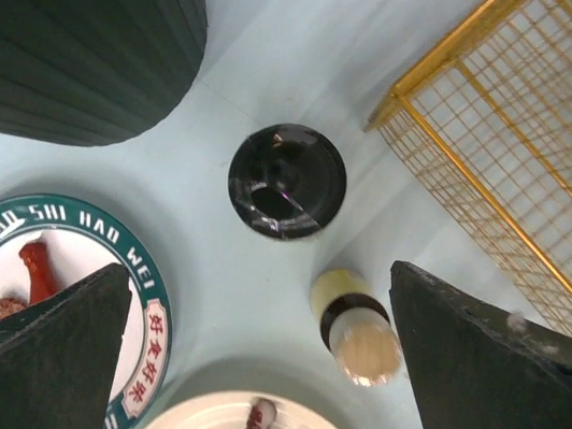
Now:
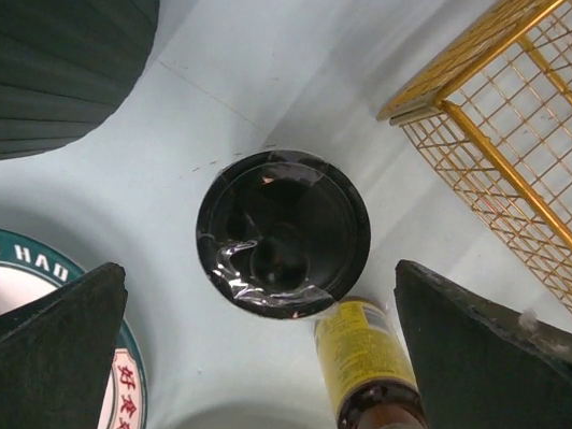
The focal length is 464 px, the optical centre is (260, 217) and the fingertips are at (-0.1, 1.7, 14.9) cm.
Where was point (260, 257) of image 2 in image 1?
[271, 192]
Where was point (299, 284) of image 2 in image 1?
[296, 212]
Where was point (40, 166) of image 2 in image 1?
[103, 155]
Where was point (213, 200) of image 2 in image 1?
[241, 156]
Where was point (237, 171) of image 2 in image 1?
[258, 136]
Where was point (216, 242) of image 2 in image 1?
[242, 183]
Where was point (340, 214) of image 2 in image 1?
[326, 167]
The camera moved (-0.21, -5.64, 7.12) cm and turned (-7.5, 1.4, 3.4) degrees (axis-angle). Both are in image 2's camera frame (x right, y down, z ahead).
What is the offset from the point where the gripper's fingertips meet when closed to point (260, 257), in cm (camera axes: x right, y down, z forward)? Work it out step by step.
Same point in image 1: (271, 192)
Lens distortion: small
Corrected for the turn = (271, 192) rotated by (7.5, -1.4, -3.4) degrees = (256, 130)
Disparity in y = 130 - 257 = -127 px
Pixels from centre = 130 - 217 = -87 px
Depth = (focal length · move down - pixels from centre · move ahead) / disparity = (464 · (-5.64) - (-87) · 7.12) / (-127) = (-2616.96 - (-619.44)) / (-127) = -1997.52 / (-127) = 15.7 cm
Right of the camera = (x - centre x) · depth / focal length = (260 - 260) · 15.7 / 464 = 0.0 cm
Down from the camera = (y - centre y) · depth / focal length = (257 - 217) · 15.7 / 464 = 1.4 cm
From the fingertips = (right, down, depth) - fingertips = (0.0, 1.4, 15.7) - (-0.1, 1.7, 14.9) = (0.1, -0.3, 0.8) cm
Is that point where the fingertips would close? maybe
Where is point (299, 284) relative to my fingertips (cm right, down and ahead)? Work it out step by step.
Same point in image 1: (296, 212)
Lens distortion: small
Corrected for the turn = (296, 212) rotated by (7.5, -1.4, -3.4) degrees = (283, 149)
Disparity in y = 149 - 284 = -135 px
Pixels from centre = 149 - 217 = -68 px
Depth = (focal length · move down - pixels from centre · move ahead) / disparity = (464 · (-5.64) - (-68) · 7.12) / (-135) = (-2616.96 - (-484.16)) / (-135) = -2132.8 / (-135) = 15.8 cm
Right of the camera = (x - centre x) · depth / focal length = (299 - 260) · 15.8 / 464 = 1.3 cm
Down from the camera = (y - centre y) · depth / focal length = (284 - 217) · 15.8 / 464 = 2.3 cm
From the fingertips = (right, down, depth) - fingertips = (1.3, 2.3, 15.8) - (-0.1, 1.7, 14.9) = (1.4, 0.6, 0.9) cm
Is that point where the fingertips would close? maybe
